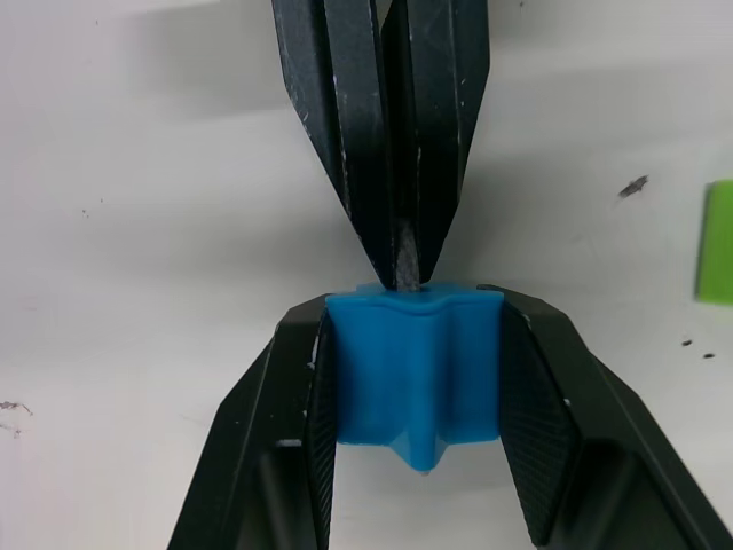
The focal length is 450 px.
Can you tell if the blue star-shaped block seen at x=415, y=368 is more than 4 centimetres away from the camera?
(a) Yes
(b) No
a
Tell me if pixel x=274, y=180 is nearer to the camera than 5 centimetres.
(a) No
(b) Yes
a
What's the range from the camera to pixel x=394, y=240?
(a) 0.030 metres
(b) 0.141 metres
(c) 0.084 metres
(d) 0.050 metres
c
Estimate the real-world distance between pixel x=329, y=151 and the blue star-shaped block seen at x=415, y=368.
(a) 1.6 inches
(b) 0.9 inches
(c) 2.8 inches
a
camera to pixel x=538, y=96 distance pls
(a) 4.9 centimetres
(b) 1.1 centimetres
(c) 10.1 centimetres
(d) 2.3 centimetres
c
